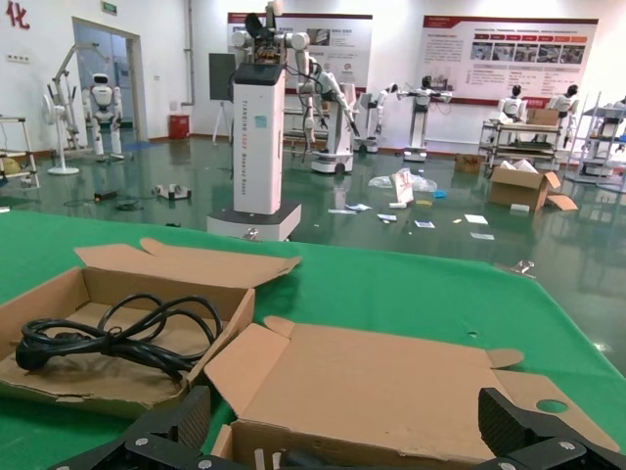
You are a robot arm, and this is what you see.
deeper of the point at (171, 111) and the point at (486, 60)	point at (171, 111)
depth to the point at (259, 19) (meters)	2.47
estimated depth of the point at (285, 50) (meters)	2.63
the point at (278, 319) depth (from camera) (meters)	0.50
depth to the point at (136, 141) (meters)	6.81
lens-to-point at (428, 225) distance (meters)	3.60
